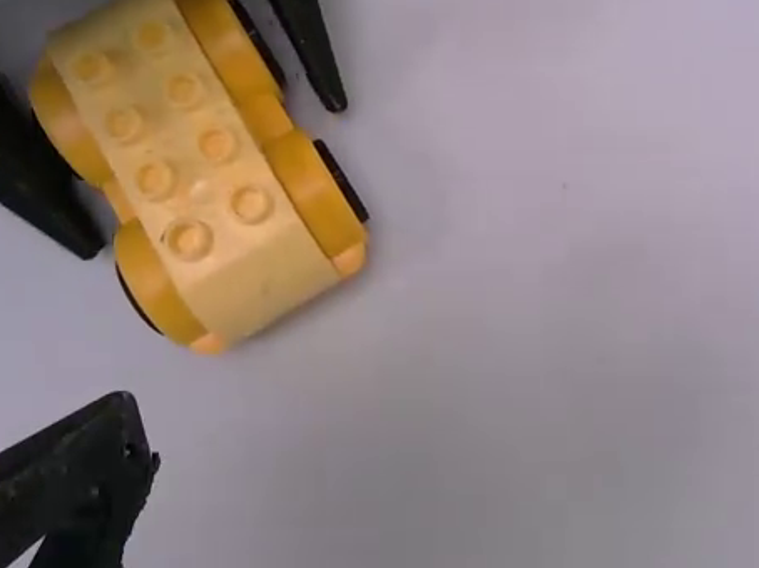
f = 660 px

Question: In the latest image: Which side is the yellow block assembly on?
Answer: left

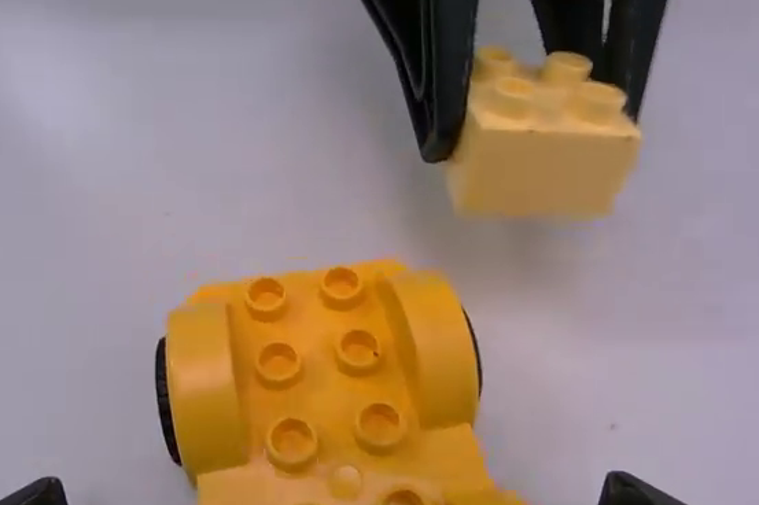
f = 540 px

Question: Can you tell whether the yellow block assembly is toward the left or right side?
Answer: right

